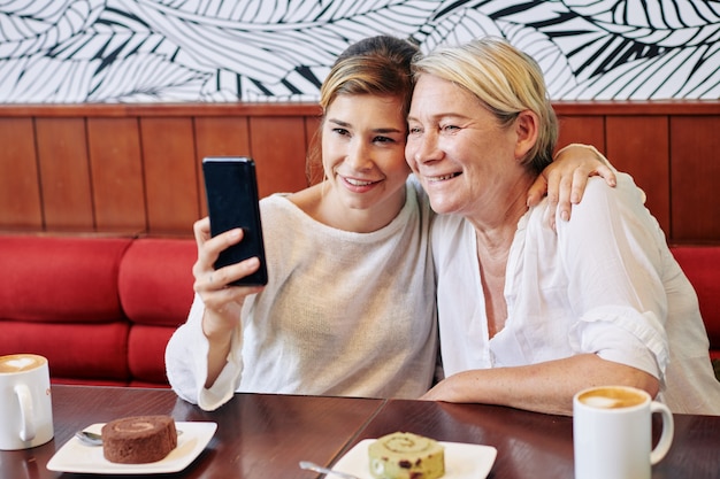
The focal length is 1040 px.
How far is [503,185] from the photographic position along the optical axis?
1829 mm

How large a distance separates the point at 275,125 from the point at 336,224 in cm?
80

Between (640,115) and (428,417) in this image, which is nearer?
(428,417)

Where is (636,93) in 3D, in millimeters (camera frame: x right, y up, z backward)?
(675, 357, -2537)

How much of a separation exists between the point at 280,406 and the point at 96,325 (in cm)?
123

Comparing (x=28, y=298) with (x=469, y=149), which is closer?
(x=469, y=149)

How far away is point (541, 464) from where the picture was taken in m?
1.32

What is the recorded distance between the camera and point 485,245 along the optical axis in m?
1.91

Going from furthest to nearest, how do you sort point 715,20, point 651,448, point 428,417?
point 715,20 > point 428,417 > point 651,448

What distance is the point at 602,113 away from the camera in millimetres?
2490

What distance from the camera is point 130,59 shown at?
115 inches

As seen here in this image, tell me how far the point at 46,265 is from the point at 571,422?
5.33 feet

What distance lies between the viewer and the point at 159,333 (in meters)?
2.62

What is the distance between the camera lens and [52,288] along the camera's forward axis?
263 centimetres

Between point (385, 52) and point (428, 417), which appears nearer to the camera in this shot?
point (428, 417)

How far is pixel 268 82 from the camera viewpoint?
281 centimetres

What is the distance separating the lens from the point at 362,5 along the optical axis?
8.88 ft

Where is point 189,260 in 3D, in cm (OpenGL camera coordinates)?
(-42, -5, -255)

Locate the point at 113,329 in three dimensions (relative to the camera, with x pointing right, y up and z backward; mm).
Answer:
(-632, -230, -2662)

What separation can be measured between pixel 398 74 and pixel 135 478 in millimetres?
882

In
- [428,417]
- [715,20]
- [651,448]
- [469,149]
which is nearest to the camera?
[651,448]

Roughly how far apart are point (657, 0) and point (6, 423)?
180 centimetres

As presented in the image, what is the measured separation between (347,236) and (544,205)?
1.27 feet
